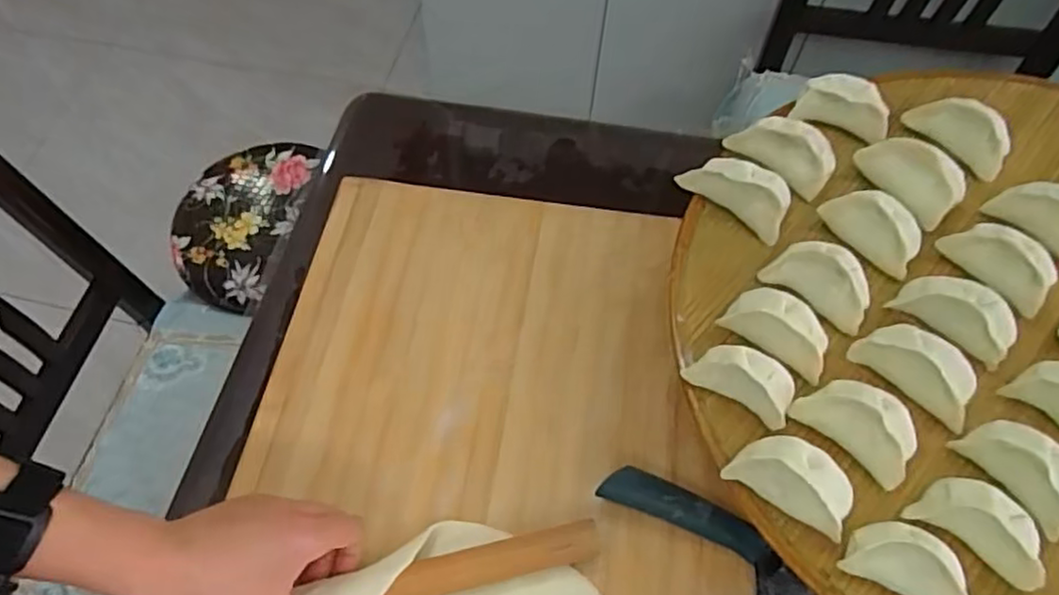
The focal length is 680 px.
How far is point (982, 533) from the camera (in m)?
0.350
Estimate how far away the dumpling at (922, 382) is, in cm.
40.7
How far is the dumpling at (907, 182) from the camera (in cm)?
47.1
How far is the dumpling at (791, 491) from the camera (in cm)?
37.9
